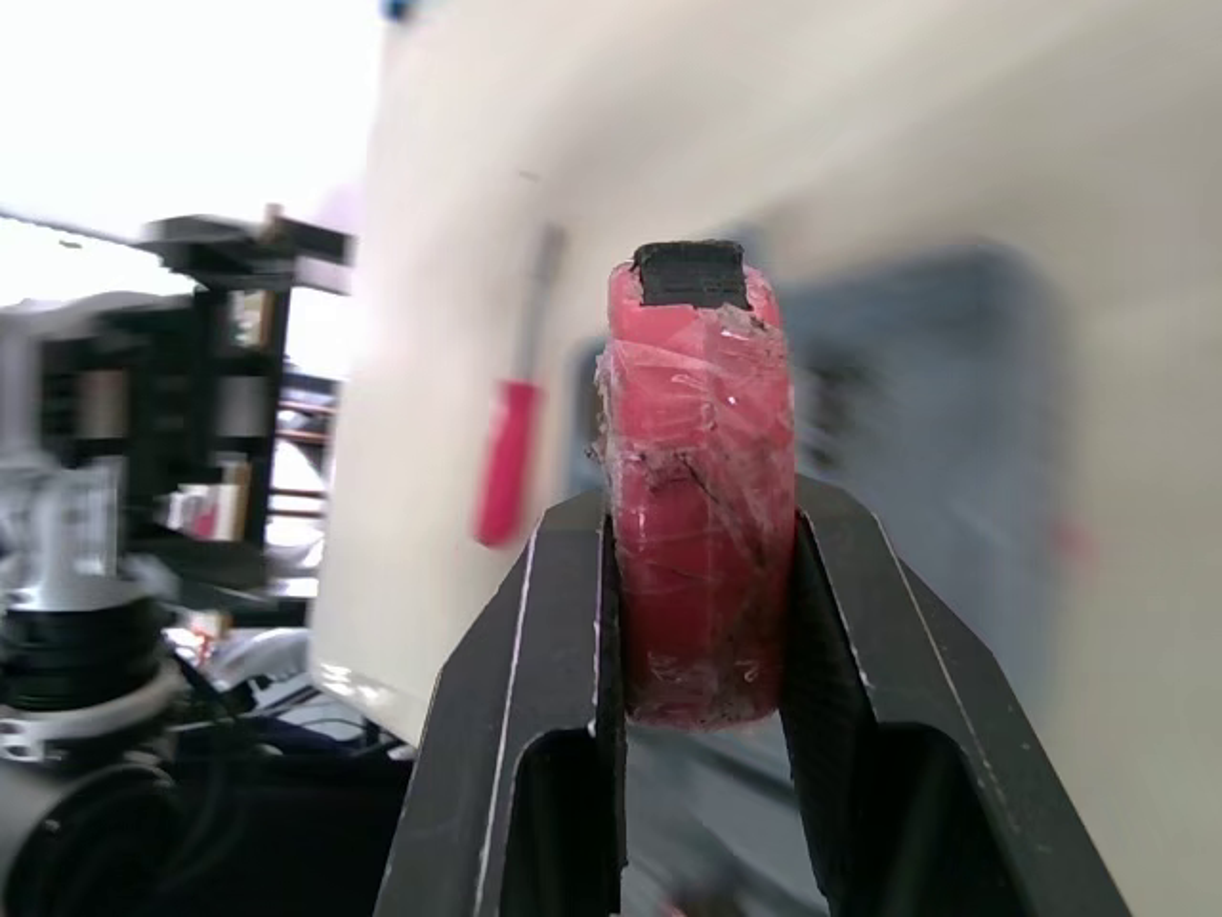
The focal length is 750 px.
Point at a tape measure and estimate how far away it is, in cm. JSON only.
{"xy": [697, 383], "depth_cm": 7.2}
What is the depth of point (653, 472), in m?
0.070
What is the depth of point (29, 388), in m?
0.209
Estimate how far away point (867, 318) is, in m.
0.190
